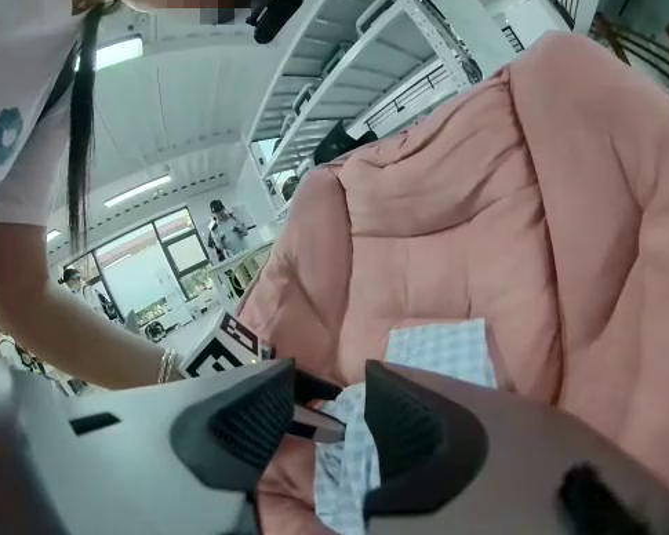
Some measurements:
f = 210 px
Input: Pixel x=137, y=308 — depth in metres?
Output: ~3.78 m
Input: What's the depth to pixel x=163, y=155 in metres?
Output: ~2.54 m
Input: How far does pixel x=366, y=241 lie from the point of view of this shot in metres?
Output: ~0.42 m
Input: Is pixel x=220, y=104 or is pixel x=411, y=177 the farther one from the camera?
Output: Pixel x=220, y=104
Input: Checking: how far is pixel x=167, y=257 from my camera right now in metres?
Output: ~4.28 m
Input: Quick sanity check: pixel x=295, y=288 more than 1 m out from the camera? (Y/N)
Output: N
Input: How far does pixel x=295, y=288 sit from pixel x=220, y=104 in metres?
Output: ~3.39 m
